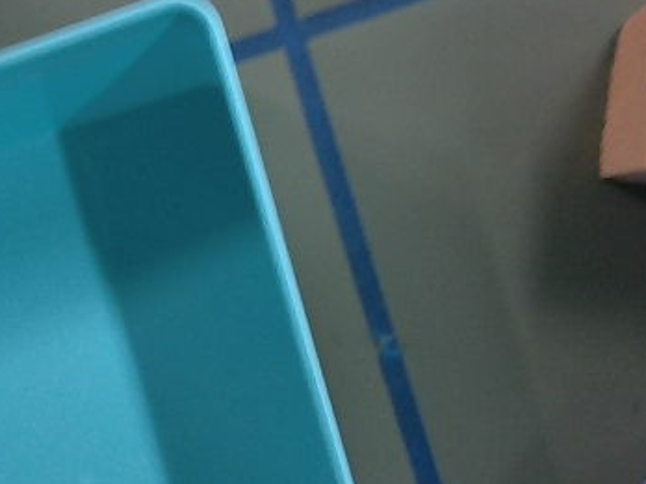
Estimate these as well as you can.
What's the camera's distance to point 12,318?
370 mm
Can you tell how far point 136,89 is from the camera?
340 mm
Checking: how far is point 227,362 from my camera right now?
369 mm
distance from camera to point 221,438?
370 mm
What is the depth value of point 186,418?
370 mm
